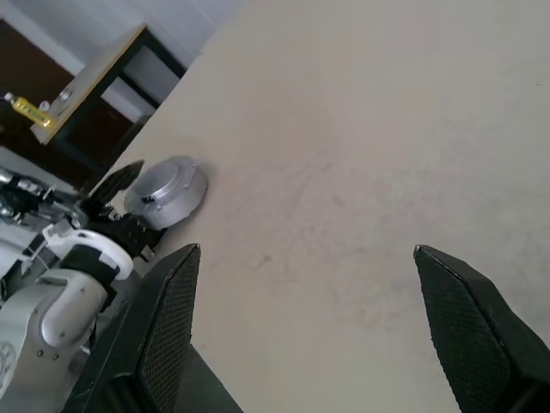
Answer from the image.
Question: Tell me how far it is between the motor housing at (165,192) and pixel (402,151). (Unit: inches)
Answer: I get 9.5 inches.

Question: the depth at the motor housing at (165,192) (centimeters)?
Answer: It's 36.2 centimeters away.

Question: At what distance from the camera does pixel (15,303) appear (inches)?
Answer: It's 9.8 inches away.

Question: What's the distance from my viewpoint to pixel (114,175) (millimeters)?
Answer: That's 366 millimeters.

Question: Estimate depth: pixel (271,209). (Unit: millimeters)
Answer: 296 millimeters or so.

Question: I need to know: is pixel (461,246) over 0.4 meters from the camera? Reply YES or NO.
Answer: NO.

